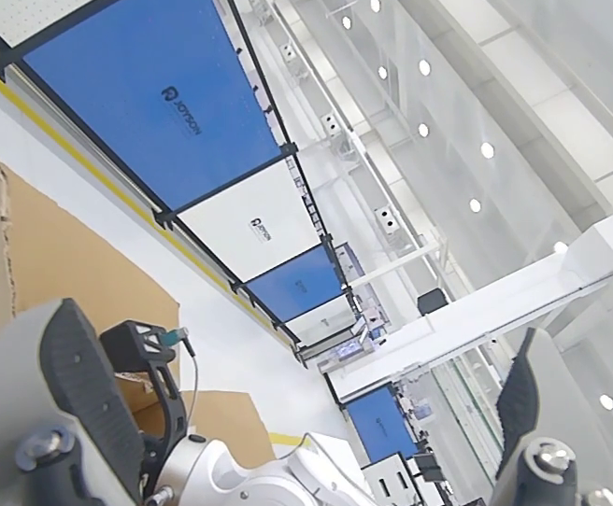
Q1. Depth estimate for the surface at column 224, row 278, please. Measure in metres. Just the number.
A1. 4.36

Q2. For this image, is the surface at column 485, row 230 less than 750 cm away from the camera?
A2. No

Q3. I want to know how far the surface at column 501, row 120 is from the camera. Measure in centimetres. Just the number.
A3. 853

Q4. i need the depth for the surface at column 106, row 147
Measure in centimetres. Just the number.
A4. 270

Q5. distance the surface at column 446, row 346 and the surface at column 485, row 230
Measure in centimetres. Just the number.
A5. 335

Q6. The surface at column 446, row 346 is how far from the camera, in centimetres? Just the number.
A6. 727

